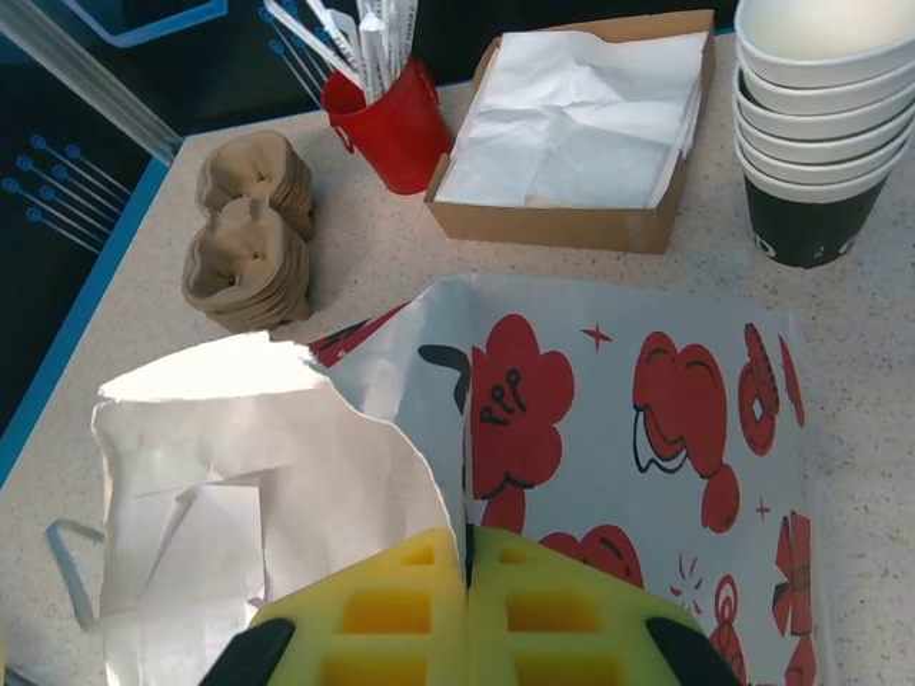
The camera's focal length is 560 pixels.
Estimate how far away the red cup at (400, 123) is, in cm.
55.4
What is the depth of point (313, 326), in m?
0.572
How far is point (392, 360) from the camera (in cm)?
9.5
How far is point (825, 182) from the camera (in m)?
0.300
